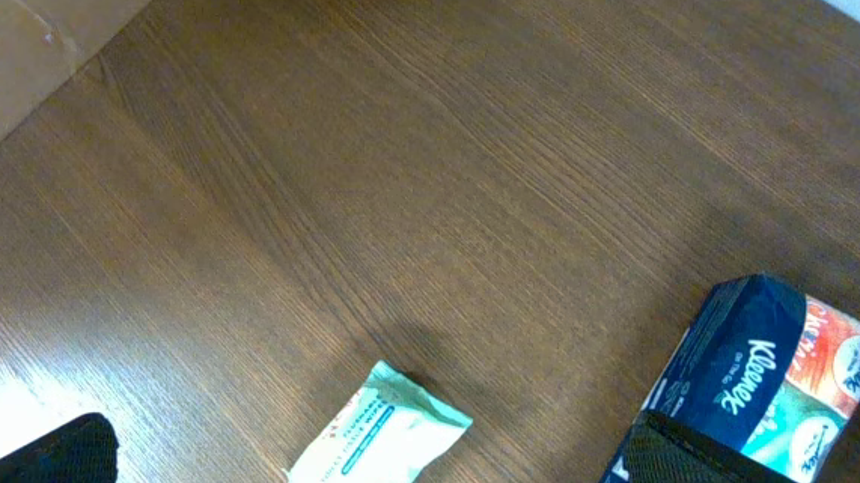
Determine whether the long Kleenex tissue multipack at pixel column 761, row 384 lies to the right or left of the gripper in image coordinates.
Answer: Right.
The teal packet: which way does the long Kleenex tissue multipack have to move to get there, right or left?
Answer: Left.
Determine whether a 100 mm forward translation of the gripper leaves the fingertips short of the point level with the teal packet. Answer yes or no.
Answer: Yes.
